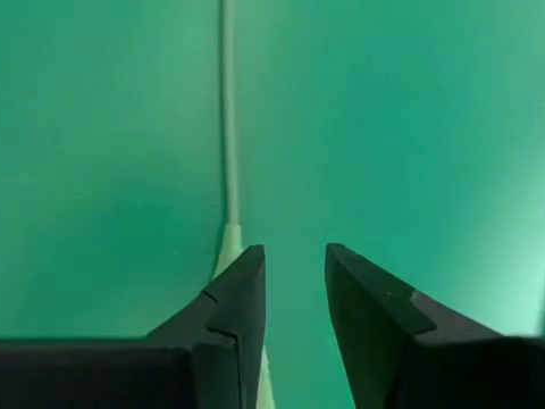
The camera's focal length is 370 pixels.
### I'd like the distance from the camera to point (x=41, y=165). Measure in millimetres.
roughly 142 millimetres

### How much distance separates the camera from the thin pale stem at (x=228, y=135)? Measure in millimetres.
roughly 165 millimetres

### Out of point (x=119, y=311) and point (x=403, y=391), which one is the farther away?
point (x=119, y=311)

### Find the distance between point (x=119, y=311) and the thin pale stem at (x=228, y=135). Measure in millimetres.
roughly 90 millimetres

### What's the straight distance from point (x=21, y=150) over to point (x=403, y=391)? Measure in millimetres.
roughly 153 millimetres

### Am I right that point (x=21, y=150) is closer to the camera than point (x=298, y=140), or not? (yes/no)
yes

